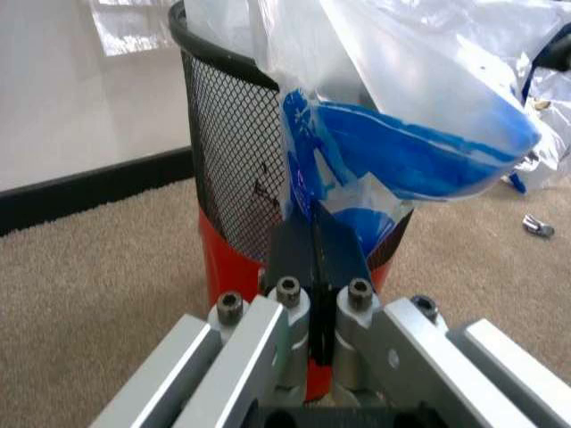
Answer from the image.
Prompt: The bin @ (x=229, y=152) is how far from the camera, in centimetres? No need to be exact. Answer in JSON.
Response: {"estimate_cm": 18}

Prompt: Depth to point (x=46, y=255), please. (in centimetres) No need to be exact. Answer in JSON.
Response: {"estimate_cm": 39}

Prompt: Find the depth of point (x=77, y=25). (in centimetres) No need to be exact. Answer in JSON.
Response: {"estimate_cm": 37}

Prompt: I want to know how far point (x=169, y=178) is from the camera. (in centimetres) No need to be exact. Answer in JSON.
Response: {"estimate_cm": 53}

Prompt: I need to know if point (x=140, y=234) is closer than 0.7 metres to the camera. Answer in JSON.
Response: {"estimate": true}

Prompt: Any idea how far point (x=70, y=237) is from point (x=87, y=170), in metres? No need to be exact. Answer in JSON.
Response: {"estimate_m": 0.08}

